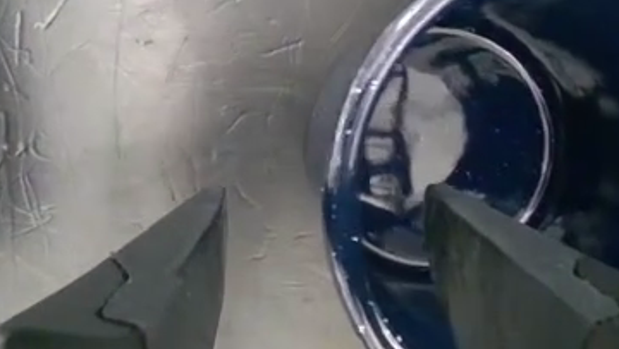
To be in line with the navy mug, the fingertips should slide 8 cm to the right.
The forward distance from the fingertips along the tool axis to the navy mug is 6 cm.
